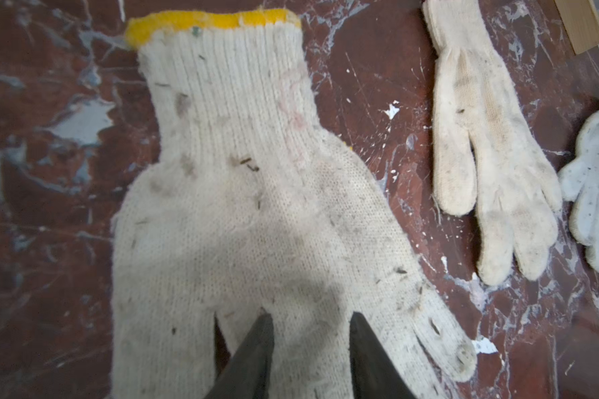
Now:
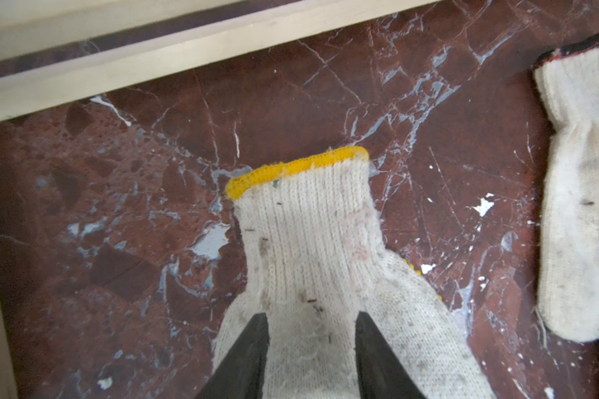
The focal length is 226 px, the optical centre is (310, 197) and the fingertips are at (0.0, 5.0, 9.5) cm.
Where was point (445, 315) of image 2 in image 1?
[374, 184]
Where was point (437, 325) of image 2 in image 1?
[368, 196]
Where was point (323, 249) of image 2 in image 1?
[257, 114]
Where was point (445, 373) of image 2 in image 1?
[376, 236]
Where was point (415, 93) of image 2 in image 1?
[330, 0]
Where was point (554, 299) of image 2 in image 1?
[444, 183]
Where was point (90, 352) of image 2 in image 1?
out of view
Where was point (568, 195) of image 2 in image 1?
[448, 104]
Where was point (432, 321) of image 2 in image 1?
[363, 193]
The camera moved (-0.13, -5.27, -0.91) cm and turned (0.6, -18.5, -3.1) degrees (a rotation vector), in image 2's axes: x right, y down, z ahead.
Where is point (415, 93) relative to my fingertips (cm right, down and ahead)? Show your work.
In image 1: (330, 0)
Lens distortion: small
Corrected for the turn = (330, 0) rotated by (-0.6, 18.5, 3.1) degrees = (420, -11)
Shift in y = -11 − 93 = -104 px
Pixels from centre = -11 − 197 = -208 px
Depth = (focal length × move down − pixels from centre × move ahead) ÷ shift = (226 × (-5.27) − (-208) × (-0.91)) ÷ (-104) = (-1191.02 − 189.28) ÷ (-104) = -1380.3 ÷ (-104) = 13.3 cm
Right of the camera ≈ 6.2 cm
Down from the camera ≈ -5.7 cm
From the fingertips = (right, down, depth) − fingertips = (6.2, -5.7, 13.3) − (0.0, 5.0, 9.5) = (6.2, -10.7, 3.8) cm
Is that point where the fingertips would close? no
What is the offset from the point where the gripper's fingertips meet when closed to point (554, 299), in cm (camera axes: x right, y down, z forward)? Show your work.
In image 1: (444, 183)
Lens distortion: small
Corrected for the turn = (444, 183) rotated by (-0.6, 18.5, 3.1) degrees = (572, 193)
Shift in y = 193 − 299 = -106 px
Pixels from centre = 193 − 197 = -4 px
Depth = (focal length × move down − pixels from centre × move ahead) ÷ shift = (226 × (-5.27) − (-4) × (-0.91)) ÷ (-106) = (-1191.02 − 3.64) ÷ (-106) = -1194.66 ÷ (-106) = 11.3 cm
Right of the camera ≈ 12.3 cm
Down from the camera ≈ 4.8 cm
From the fingertips = (right, down, depth) − fingertips = (12.3, 4.8, 11.3) − (0.0, 5.0, 9.5) = (12.3, -0.2, 1.8) cm
Is that point where the fingertips would close? no
